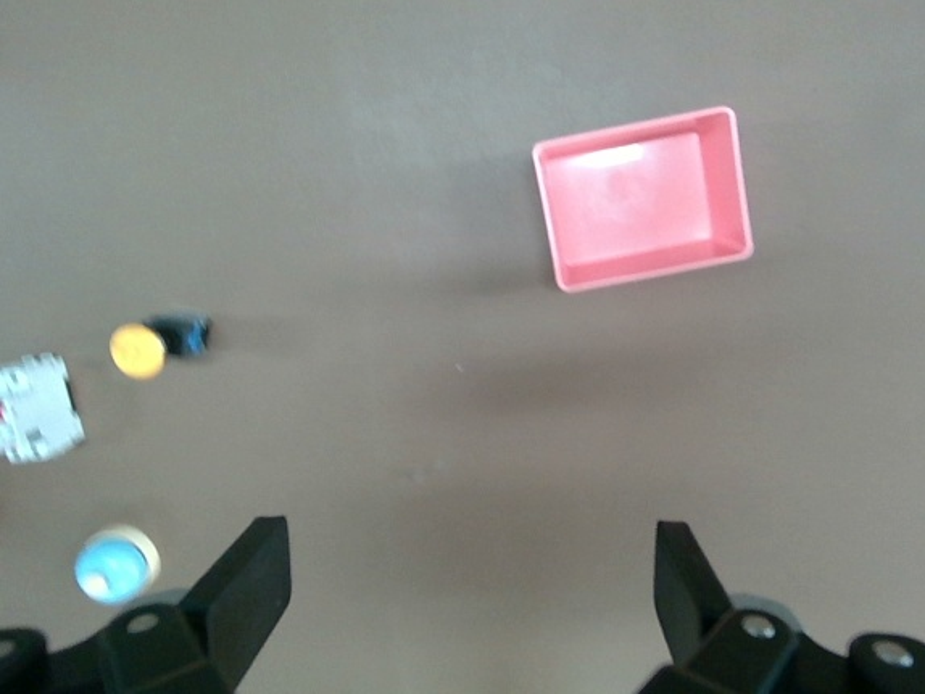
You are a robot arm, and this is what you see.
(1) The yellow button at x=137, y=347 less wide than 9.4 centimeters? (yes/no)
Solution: yes
